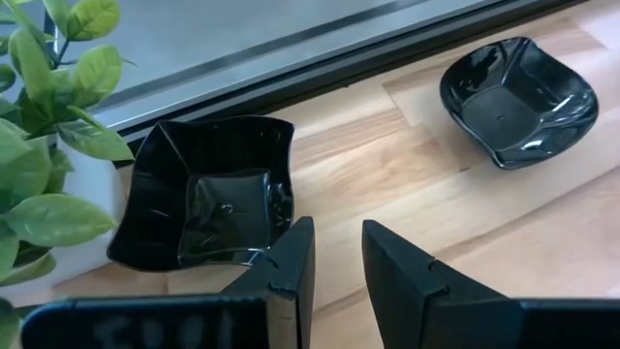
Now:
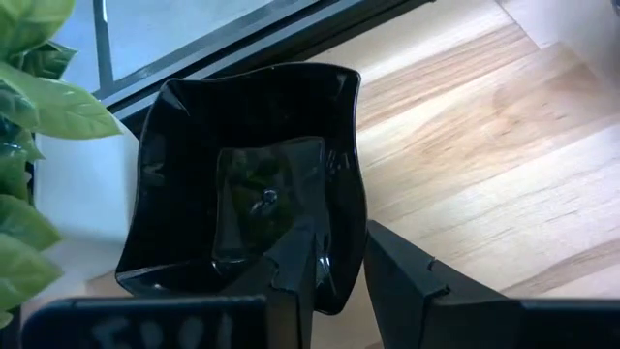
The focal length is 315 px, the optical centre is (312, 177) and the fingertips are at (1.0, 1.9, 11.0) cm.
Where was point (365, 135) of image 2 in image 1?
[294, 175]
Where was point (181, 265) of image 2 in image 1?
[154, 258]
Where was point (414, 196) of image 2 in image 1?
[326, 219]
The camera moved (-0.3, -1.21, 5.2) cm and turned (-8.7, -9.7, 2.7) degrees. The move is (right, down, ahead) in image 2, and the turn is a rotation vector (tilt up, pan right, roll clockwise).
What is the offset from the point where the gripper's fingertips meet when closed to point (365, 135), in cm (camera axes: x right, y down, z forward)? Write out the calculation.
Match in image 1: (294, 175)
Lens distortion: small
With the camera's turn undone = (294, 175) rotated by (8.7, 9.7, -2.7) degrees = (346, 126)
Shift in x = 346 - 365 = -19 px
Pixels from centre = 346 - 312 = 34 px
Depth = (focal length * move right - pixels from centre * move ahead) / shift = (315 * (-0.3) - 34 * 5.2) / (-19) = (-94.5 - 176.8) / (-19) = -271.3 / (-19) = 14.3 cm
Right of the camera = (x - centre x) * depth / focal length = (365 - 312) * 14.3 / 315 = 2.4 cm
Down from the camera = (y - centre y) * depth / focal length = (135 - 177) * 14.3 / 315 = -1.9 cm
Offset = (right, down, depth) - fingertips = (2.4, -1.9, 14.3) - (1.0, 1.9, 11.0) = (1.4, -3.8, 3.3) cm
Between the fingers? no
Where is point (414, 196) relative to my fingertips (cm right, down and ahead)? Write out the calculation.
Match in image 1: (326, 219)
Lens distortion: small
With the camera's turn undone = (326, 219) rotated by (8.7, 9.7, -2.7) degrees = (381, 169)
Shift in x = 381 - 414 = -33 px
Pixels from centre = 381 - 312 = 69 px
Depth = (focal length * move right - pixels from centre * move ahead) / shift = (315 * (-0.3) - 69 * 5.2) / (-33) = (-94.5 - 358.8) / (-33) = -453.3 / (-33) = 13.7 cm
Right of the camera = (x - centre x) * depth / focal length = (414 - 312) * 13.7 / 315 = 4.4 cm
Down from the camera = (y - centre y) * depth / focal length = (196 - 177) * 13.7 / 315 = 0.8 cm
Offset = (right, down, depth) - fingertips = (4.4, 0.8, 13.7) - (1.0, 1.9, 11.0) = (3.4, -1.1, 2.7) cm
Between the fingers? no
